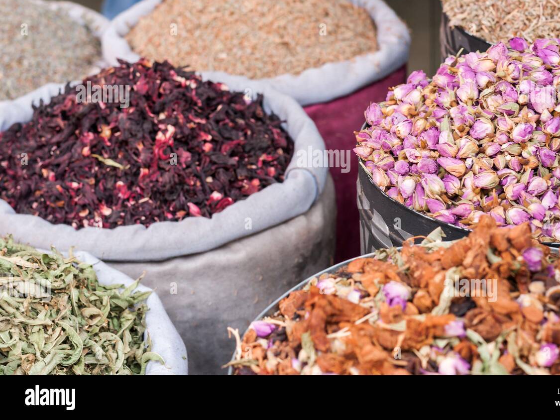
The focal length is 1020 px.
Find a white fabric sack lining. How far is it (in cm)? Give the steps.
Pixel: (310, 77)
Endpoints: (103, 34), (406, 54)
Apparent span = sqrt((406 - 103)^2 + (54 - 34)^2) = 304 px
Real span ≈ 37.0 cm
Depth = focal length * real span / apparent span = 1020 * 37.0 / 304 = 124.1 cm
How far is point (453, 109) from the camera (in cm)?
87.2
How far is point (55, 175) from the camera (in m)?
1.025
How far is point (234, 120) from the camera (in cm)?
107.1
